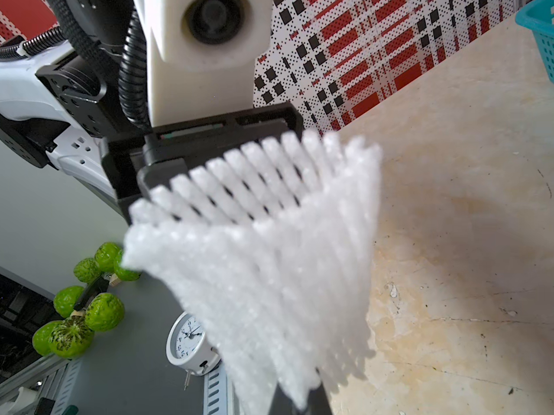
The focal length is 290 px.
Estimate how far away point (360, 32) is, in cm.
62.8
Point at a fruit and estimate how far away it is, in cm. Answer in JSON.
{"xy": [104, 313], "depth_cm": 59.9}
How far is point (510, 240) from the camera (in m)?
0.333
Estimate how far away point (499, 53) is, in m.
0.551
